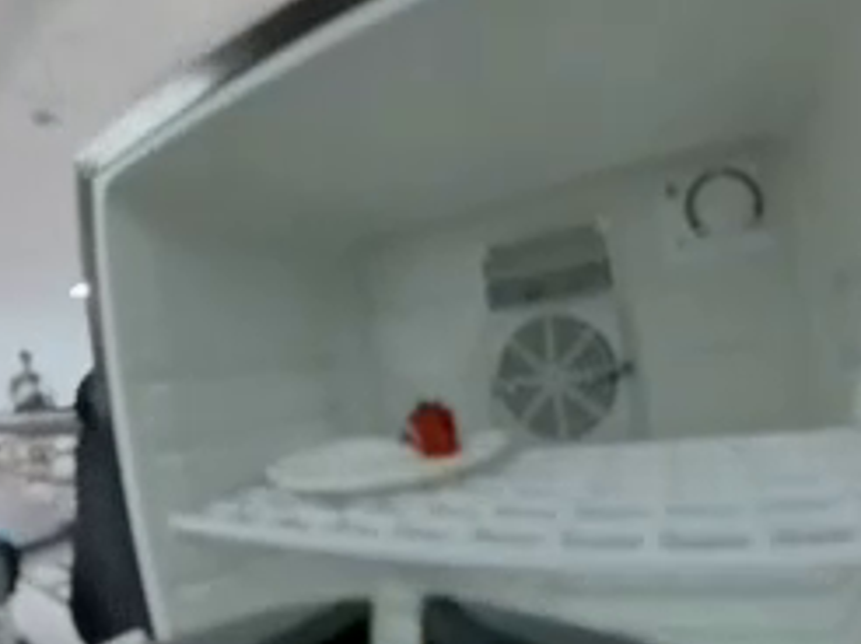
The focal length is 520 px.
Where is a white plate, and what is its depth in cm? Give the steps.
Pixel: (390, 470)
Edges: (270, 471), (490, 459)
Size in the image = √((490 - 270)² + (471 - 459)²) = 220 px
True size ≈ 13.5 cm
Distance from the camera = focal length × true size / size in the image = 520 × 13.5 / 220 = 31.9 cm
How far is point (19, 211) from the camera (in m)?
3.01
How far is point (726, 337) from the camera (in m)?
0.29
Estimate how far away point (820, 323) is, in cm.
25.1
